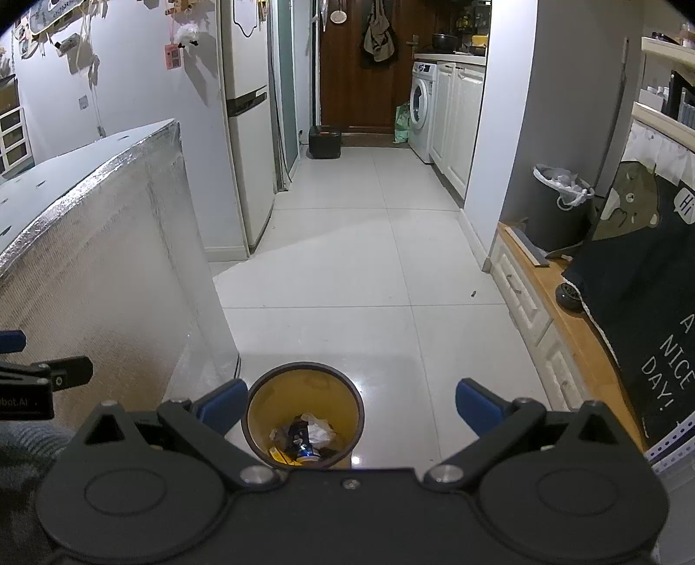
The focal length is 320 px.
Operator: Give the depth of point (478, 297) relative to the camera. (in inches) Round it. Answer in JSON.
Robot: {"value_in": 50}
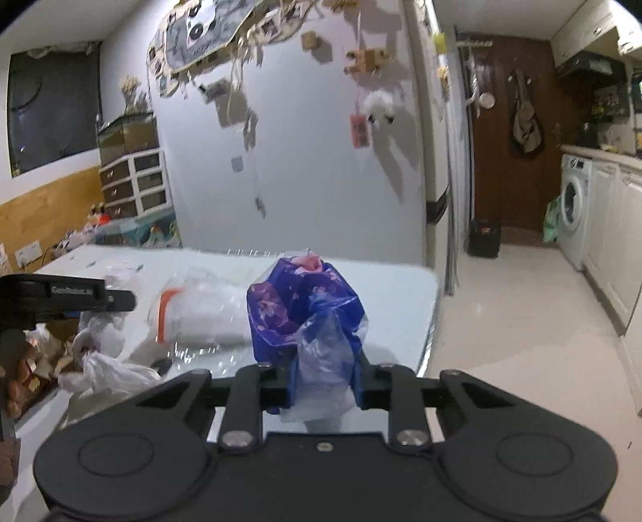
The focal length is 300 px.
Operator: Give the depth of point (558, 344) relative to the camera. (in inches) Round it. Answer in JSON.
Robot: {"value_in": 44}
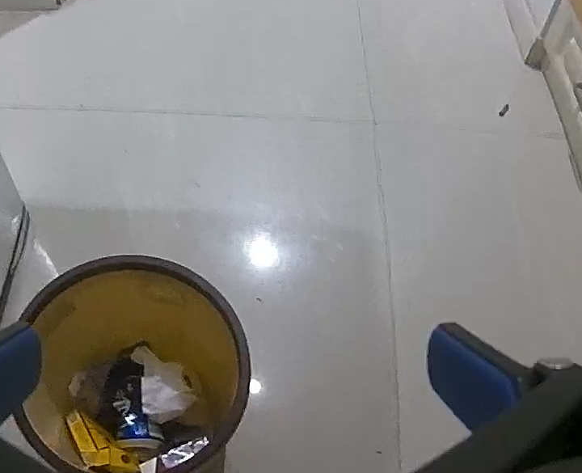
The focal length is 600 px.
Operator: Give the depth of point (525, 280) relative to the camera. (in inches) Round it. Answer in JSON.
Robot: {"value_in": 38}
